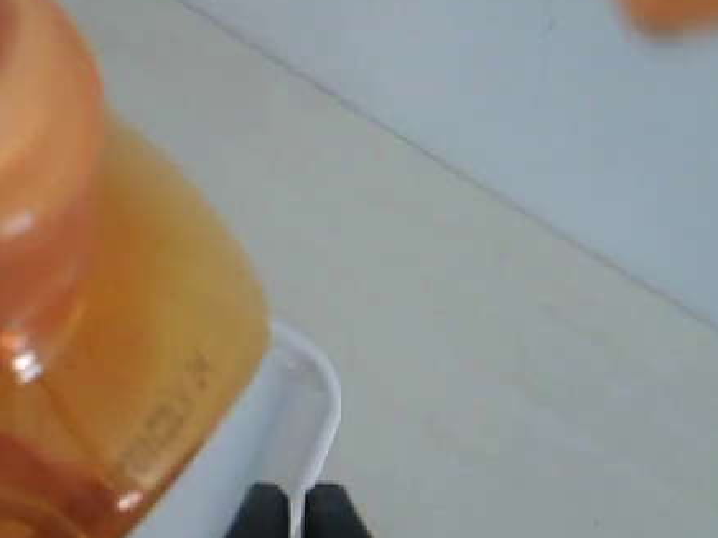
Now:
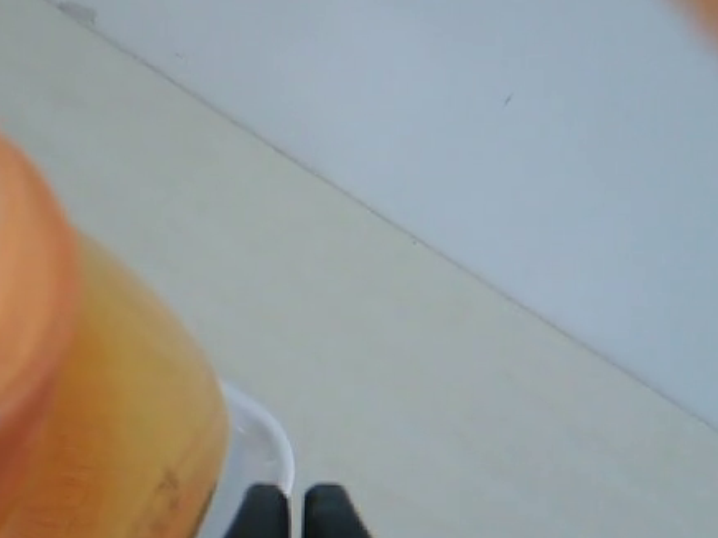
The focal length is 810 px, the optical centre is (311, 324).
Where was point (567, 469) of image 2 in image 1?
[613, 399]
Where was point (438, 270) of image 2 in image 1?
[482, 205]
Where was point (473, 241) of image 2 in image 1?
[517, 173]
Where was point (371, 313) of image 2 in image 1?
[414, 249]
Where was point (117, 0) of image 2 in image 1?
out of view
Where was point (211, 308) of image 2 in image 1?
[256, 247]
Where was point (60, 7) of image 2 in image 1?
out of view
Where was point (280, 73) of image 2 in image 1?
[319, 9]
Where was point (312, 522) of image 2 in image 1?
on the gripper
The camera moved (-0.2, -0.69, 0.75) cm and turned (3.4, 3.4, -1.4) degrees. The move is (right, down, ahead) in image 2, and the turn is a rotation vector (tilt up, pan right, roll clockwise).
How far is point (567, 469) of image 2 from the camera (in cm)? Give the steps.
Match in image 1: (613, 399)
Lens distortion: small
Without the rotation = (613, 399) rotated by (-3.4, -3.4, 1.4) degrees = (559, 453)
Shift in y = 453 - 469 = -16 px
Pixels from centre = 453 - 324 = 129 px
Depth = (focal length * move down - pixels from centre * move ahead) / shift = (810 * (-0.69) - 129 * 0.75) / (-16) = (-558.9 - 96.75) / (-16) = -655.65 / (-16) = 41.0 cm
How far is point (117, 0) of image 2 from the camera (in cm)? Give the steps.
Match in image 1: out of view, so can't triangulate
Depth ~ 42.3 cm
